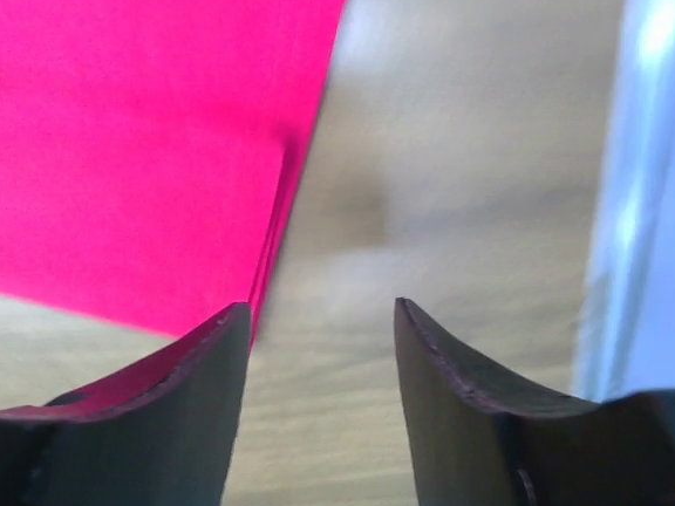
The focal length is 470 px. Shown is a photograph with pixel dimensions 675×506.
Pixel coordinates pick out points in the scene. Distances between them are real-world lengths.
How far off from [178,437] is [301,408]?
0.173 metres

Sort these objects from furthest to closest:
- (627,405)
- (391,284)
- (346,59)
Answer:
(391,284), (346,59), (627,405)

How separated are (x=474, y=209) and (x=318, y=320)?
0.093 meters

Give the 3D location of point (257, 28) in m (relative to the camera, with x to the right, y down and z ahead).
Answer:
(-0.032, -0.088, 0.180)

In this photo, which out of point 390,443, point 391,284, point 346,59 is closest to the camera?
point 346,59

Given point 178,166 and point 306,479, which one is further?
point 306,479

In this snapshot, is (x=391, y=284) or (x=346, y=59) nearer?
(x=346, y=59)

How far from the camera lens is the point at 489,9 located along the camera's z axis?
0.187 meters

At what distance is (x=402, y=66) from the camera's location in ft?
0.635

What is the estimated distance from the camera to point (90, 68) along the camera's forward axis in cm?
18.7

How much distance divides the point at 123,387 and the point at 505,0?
19.6 centimetres

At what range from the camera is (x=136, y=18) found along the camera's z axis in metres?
0.177

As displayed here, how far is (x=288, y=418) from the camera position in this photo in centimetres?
25.3

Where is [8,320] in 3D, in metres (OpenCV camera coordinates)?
(-0.162, 0.033, 0.226)

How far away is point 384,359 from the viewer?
242 millimetres

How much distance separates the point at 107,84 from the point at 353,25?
104mm

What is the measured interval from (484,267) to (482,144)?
0.196ft

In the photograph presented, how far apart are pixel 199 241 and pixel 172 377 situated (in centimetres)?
13.5

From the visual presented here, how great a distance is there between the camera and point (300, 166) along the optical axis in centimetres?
20.2

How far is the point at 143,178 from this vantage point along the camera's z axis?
0.667 ft

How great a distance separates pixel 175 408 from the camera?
0.084 metres

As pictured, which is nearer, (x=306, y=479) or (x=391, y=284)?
(x=391, y=284)

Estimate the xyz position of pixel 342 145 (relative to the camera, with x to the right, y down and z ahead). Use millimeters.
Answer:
(2, -47, 204)
